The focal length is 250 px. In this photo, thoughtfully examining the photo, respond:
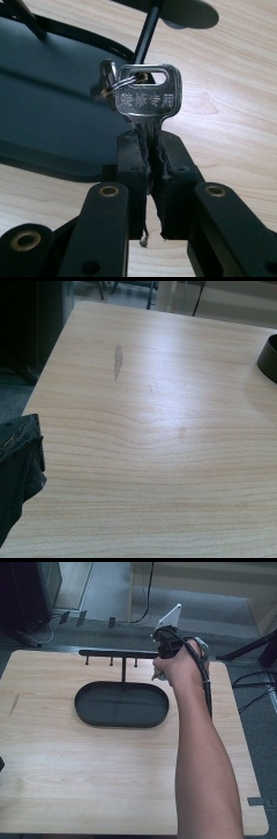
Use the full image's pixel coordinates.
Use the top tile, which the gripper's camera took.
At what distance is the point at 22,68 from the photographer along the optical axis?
10.62 inches

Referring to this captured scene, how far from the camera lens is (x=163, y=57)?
0.954 ft

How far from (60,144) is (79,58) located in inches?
3.92

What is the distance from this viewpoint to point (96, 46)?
10.97 inches

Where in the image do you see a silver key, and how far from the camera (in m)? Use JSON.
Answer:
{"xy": [148, 98], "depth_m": 0.106}

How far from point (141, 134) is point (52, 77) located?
0.658 ft

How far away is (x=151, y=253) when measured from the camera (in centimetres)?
30.4

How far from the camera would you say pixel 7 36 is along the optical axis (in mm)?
265

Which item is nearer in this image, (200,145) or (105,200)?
(105,200)

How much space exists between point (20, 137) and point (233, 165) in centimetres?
25.4

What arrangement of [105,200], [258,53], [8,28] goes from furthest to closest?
[258,53]
[8,28]
[105,200]

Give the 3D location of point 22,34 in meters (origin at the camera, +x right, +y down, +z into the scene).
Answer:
(-0.127, -0.114, 0.267)

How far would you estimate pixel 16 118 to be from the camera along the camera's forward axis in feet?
0.893

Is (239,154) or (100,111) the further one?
(239,154)

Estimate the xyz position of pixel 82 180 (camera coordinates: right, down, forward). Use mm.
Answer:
(-64, 48, 286)

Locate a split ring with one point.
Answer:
(128, 80)

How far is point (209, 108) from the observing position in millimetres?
303

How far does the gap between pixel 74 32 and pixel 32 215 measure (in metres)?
0.211

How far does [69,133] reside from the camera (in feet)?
0.922
